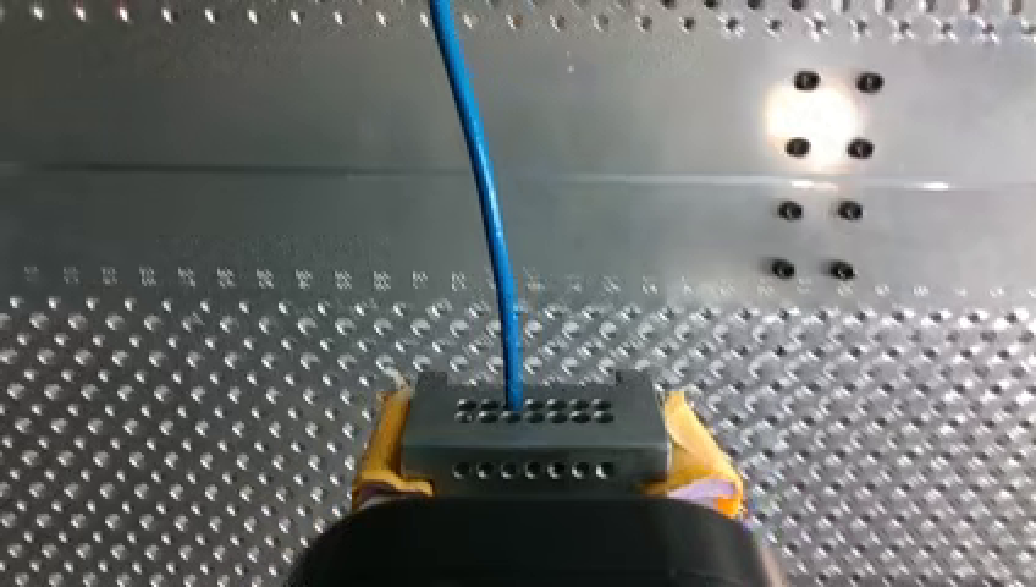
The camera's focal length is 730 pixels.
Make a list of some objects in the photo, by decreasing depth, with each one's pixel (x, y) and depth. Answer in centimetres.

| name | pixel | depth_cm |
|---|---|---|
| black bolt | [839, 270] | 37.4 |
| black bolt | [780, 267] | 37.4 |
| black bolt | [849, 209] | 36.5 |
| black bolt | [790, 211] | 36.4 |
| black bolt | [858, 147] | 35.9 |
| black bolt | [800, 145] | 35.8 |
| black bolt | [871, 81] | 34.9 |
| black bolt | [805, 79] | 34.9 |

